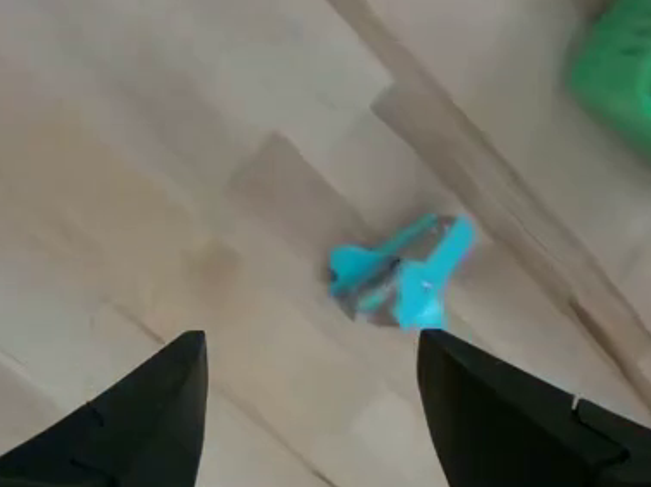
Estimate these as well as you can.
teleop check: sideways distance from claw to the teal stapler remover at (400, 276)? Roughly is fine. Right 0.03m
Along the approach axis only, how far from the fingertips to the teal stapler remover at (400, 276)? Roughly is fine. 0.09m
